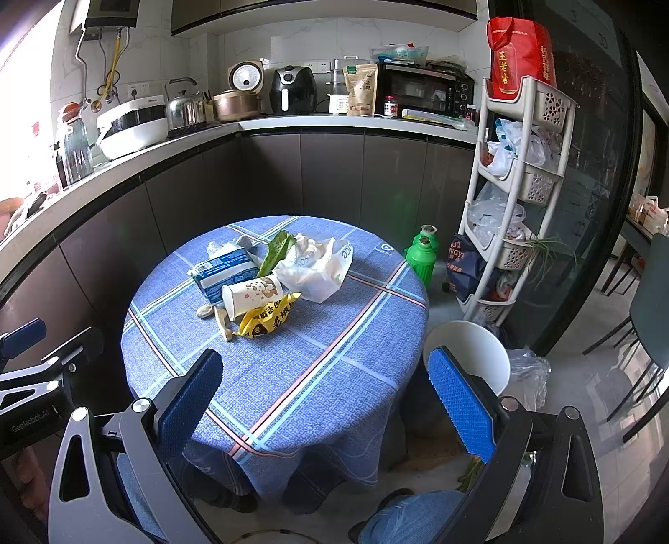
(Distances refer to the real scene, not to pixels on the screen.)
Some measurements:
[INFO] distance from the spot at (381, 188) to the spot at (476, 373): 966 mm
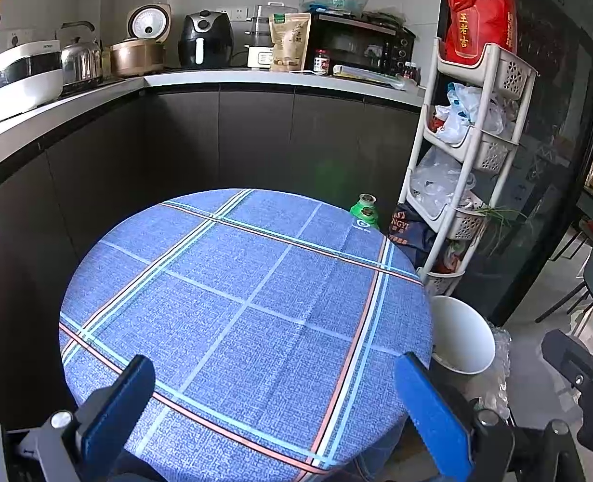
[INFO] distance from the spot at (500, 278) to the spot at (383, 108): 843 mm
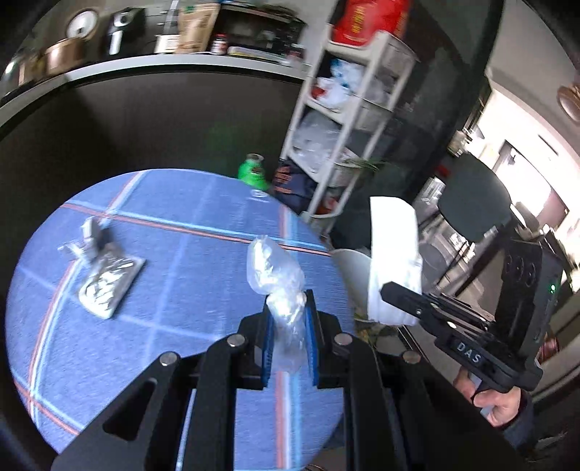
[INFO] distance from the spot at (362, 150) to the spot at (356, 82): 338 mm
